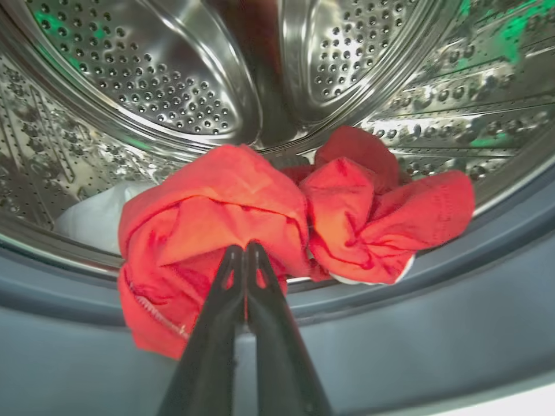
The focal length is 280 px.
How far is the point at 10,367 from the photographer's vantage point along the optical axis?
124 mm

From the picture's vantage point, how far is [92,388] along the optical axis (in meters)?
0.14

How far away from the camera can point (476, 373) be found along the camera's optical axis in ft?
0.43

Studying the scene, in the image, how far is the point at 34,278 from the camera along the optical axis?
5.71 inches

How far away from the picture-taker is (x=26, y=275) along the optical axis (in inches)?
5.63

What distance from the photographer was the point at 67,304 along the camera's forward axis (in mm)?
152

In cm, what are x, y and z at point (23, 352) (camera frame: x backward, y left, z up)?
(-13.1, 12.8, -7.4)

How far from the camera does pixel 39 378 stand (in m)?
0.13

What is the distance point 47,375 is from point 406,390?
0.18m

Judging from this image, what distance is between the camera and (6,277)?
13.6 cm

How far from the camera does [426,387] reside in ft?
0.46

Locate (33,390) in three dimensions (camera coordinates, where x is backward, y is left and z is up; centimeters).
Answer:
(-12.5, 11.8, -8.9)

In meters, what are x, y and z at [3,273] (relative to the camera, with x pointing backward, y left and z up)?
(-0.136, 0.145, -0.035)
